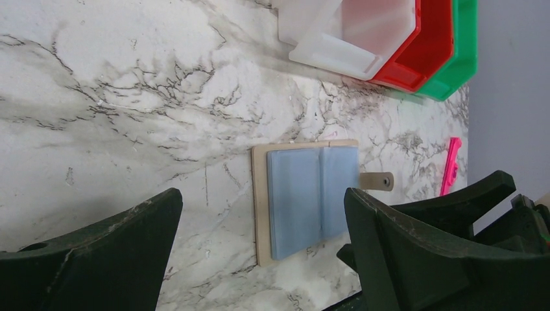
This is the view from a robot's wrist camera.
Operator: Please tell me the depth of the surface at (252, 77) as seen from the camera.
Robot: About 9.2 inches.
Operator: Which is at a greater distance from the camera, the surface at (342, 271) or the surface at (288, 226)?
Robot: The surface at (342, 271).
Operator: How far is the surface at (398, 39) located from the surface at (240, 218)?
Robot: About 8.9 inches.
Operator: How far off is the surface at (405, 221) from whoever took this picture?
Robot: About 3.8 inches.
